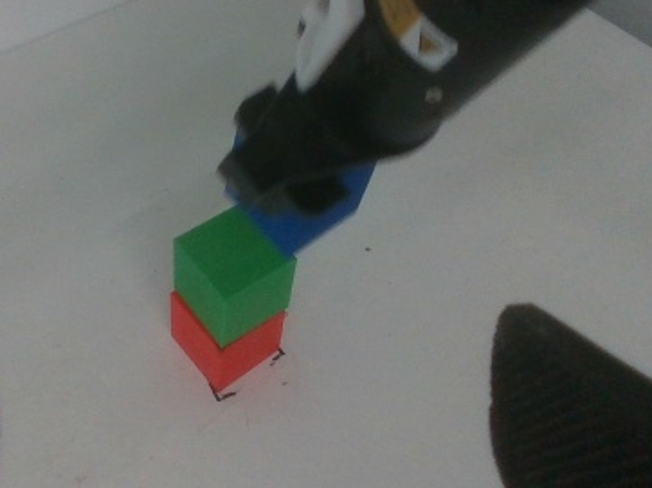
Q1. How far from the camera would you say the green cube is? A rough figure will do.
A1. Estimated at 0.44 meters.

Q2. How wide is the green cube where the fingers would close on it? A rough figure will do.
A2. Close to 0.06 meters.

